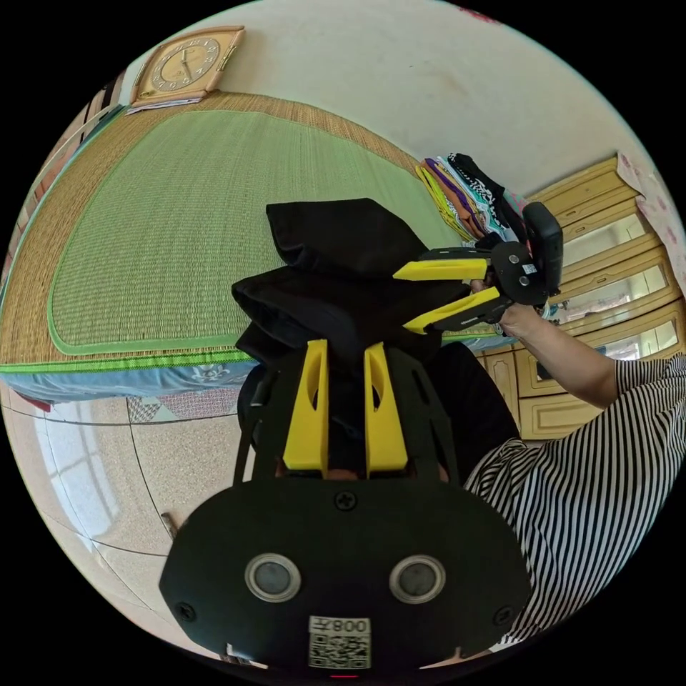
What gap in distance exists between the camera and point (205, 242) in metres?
0.281

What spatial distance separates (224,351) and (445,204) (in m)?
1.205

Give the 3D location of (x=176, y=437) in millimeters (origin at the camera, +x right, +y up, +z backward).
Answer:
(-811, -421, -689)

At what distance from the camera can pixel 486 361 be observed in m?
1.766

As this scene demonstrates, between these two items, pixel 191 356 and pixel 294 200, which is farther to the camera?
pixel 294 200

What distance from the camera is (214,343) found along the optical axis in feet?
0.872

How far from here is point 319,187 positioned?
17.77 inches

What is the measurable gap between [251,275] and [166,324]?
0.538ft

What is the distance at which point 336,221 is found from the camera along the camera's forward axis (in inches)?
15.49

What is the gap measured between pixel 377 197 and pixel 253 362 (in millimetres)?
661

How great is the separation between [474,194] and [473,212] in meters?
0.096

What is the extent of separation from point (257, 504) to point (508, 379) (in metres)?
2.193

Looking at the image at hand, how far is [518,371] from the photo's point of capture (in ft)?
4.723

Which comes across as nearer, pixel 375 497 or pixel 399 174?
pixel 375 497

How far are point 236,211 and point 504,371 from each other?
2227 millimetres

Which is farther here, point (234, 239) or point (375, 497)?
point (234, 239)

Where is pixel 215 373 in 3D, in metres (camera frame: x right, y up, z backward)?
(-0.228, -0.042, -0.305)

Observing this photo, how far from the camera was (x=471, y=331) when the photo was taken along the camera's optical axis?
654mm

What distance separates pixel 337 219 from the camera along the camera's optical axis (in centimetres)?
39.7

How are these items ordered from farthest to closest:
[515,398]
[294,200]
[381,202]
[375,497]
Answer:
[515,398] > [381,202] > [294,200] > [375,497]

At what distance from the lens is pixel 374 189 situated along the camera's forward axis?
1.913 ft

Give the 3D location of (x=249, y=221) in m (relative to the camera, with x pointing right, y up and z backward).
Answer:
(-0.197, 0.260, -0.334)

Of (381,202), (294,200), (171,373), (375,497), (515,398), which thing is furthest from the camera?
(515,398)
